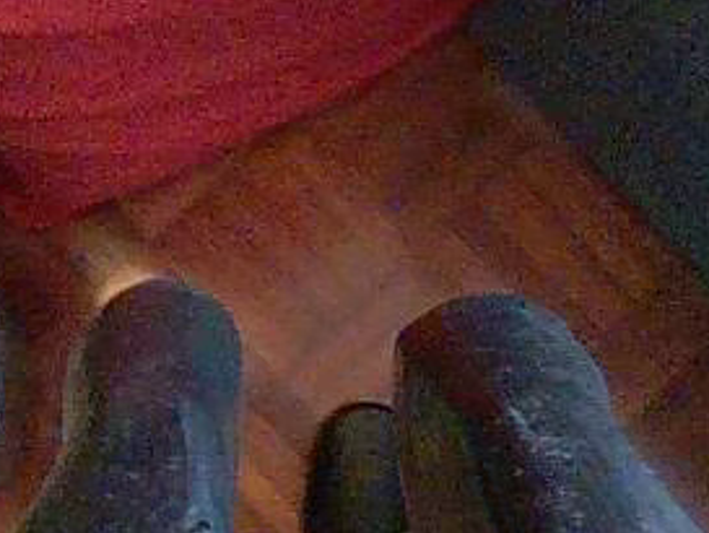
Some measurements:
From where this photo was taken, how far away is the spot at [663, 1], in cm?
47.3 cm
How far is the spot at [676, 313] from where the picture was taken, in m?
0.686 m
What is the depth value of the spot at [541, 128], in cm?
68.6 cm
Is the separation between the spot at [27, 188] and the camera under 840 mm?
yes
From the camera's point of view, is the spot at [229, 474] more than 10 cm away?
no
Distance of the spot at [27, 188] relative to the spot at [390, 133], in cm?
23.5 cm
